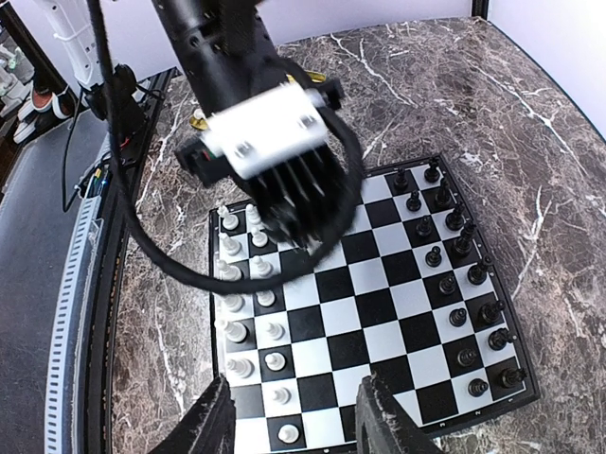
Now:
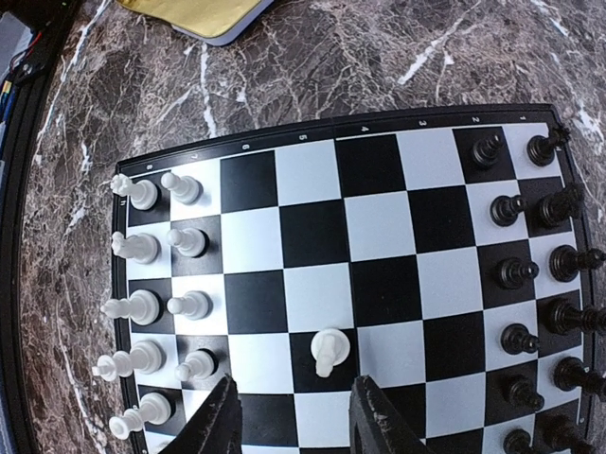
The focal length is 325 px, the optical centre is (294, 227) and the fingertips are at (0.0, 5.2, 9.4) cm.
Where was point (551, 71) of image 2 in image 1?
[445, 137]
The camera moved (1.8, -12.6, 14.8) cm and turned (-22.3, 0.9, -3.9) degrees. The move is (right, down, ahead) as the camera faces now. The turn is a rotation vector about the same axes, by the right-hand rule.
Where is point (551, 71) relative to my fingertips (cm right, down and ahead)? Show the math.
In image 1: (445, 137)
Lens distortion: too large to triangulate
Estimated depth ≈ 16.2 cm
Right of the camera ≈ 18.3 cm
Down from the camera ≈ -11.2 cm
From the fingertips = (right, down, depth) - fingertips = (18.3, -11.2, 16.2) - (0.0, 5.2, 9.4) = (18.3, -16.4, 6.8) cm
Between the fingers? no
